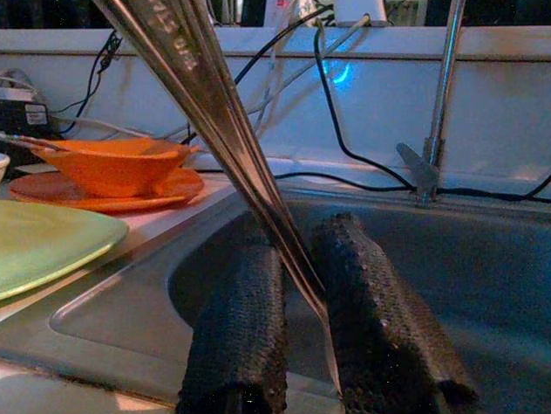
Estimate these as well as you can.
Less than 49 centimeters from the camera: is that where the spot at [142, 301] is?
=> Yes.
Is it the case that the spot at [69, 166] is closer to the camera than the spot at [61, 265]?
=> No.
Which is further off, the spot at [488, 219] or the spot at [187, 111]? Answer in a sentence.
=> Depth comparison of the spot at [488, 219] and the spot at [187, 111]: the farther is the spot at [488, 219].
Which one is less deep in the scene, the spot at [270, 310] or the spot at [445, 157]? Answer in a sentence.
=> The nearer to the camera, of the spot at [270, 310] and the spot at [445, 157], is the spot at [270, 310].
Estimate the true distance between the spot at [69, 166] and the spot at [270, 310]. In centimeters, please. Answer in a sentence.
=> The straight-line distance between the spot at [69, 166] and the spot at [270, 310] is 39.2 centimeters.
